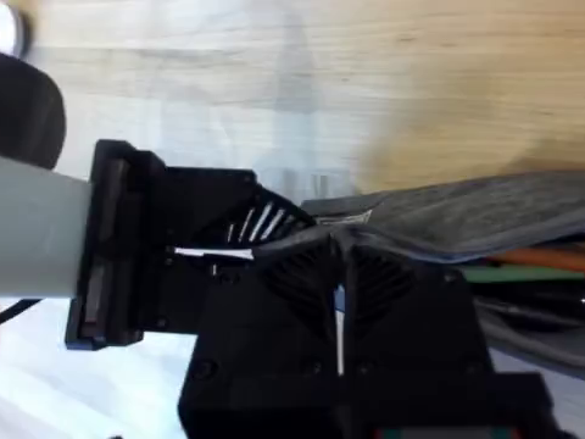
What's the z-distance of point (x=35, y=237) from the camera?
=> It's about 19.8 cm away.
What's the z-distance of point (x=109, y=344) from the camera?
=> It's about 21.6 cm away.
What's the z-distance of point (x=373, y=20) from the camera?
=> It's about 31.5 cm away.
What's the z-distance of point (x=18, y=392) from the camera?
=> It's about 55.0 cm away.
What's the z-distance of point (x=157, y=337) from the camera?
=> It's about 43.0 cm away.
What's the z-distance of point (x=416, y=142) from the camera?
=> It's about 29.9 cm away.
